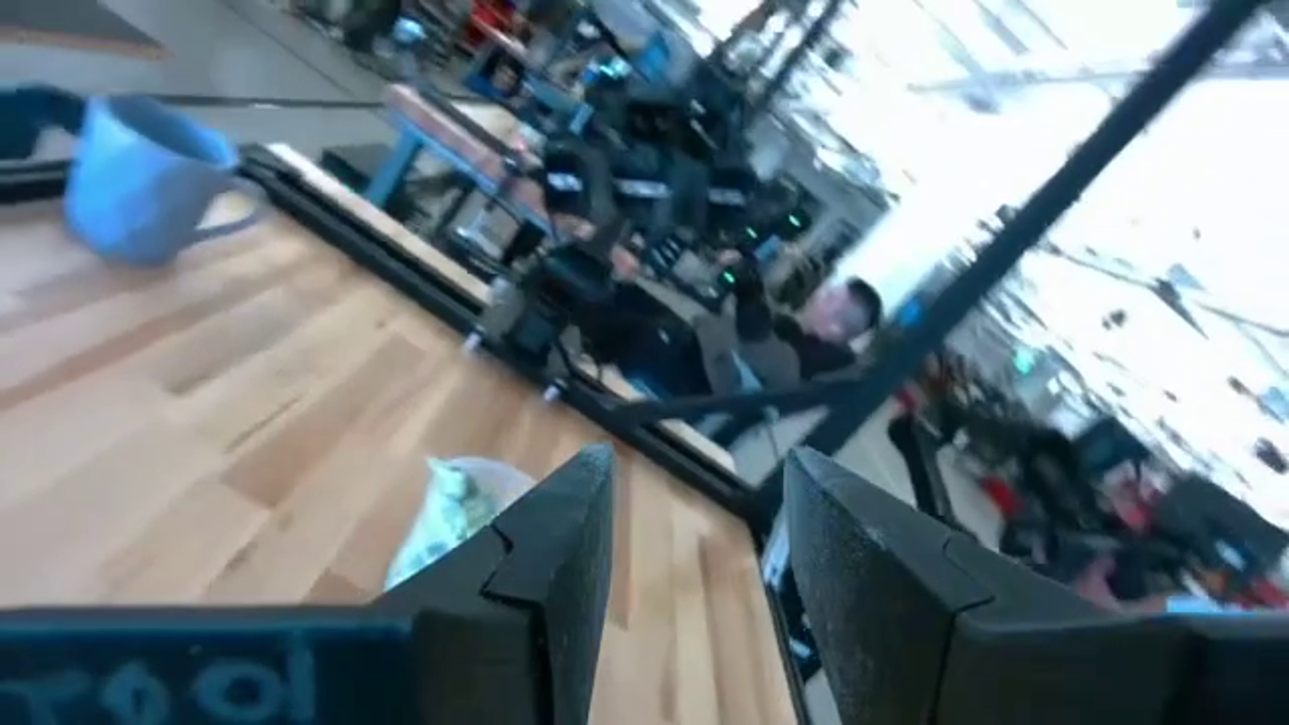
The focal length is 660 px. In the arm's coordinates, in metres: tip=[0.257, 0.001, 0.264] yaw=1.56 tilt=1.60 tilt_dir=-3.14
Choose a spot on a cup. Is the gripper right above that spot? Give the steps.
Cup: pixel (458, 516)
Where the gripper would land: below the image
Offset right in the image ≈ -0.014 m
Offset up in the image ≈ 0.225 m
Image right, in the arm's axes = (cos(yaw), sin(yaw)) = (cos(1.56), sin(1.56)) = (0.011, 1.000)
Image up, in the arm's axes = (-sin(yaw), cos(yaw)) = (-1.000, 0.011)
Move = offset right × image right + offset up × image up = -0.014 × (0.011, 1.000) + 0.225 × (-1.000, 0.011) = (-0.225, -0.012) m
Target = tip + move = (0.257, 0.001) + (-0.225, -0.012) = (0.032, -0.011) m
Length of the move = √((-0.225)² + (-0.012)²) = 0.225 m
Lined up (within 0.02 m)? 0.225 ≥ 0.02, so no
